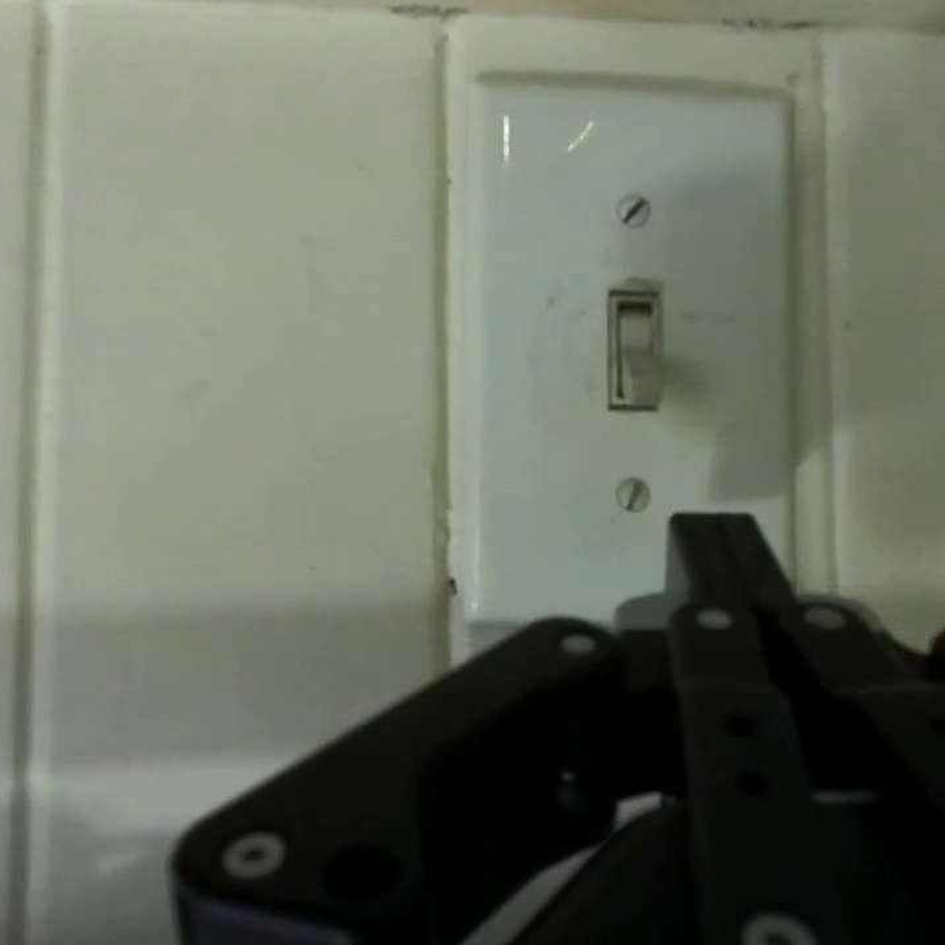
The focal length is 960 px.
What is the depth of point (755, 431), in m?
0.20
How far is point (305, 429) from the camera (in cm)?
19.8
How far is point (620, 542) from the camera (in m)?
0.20
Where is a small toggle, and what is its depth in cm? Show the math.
Pixel: (641, 373)
Endpoints: (635, 286), (635, 410)
Size in pixels = 410 − 286 = 124 px
True size ≈ 2.6 cm
Distance from the camera = focal length × true size / size in pixels = 960 × 2.6 / 124 = 20.1 cm
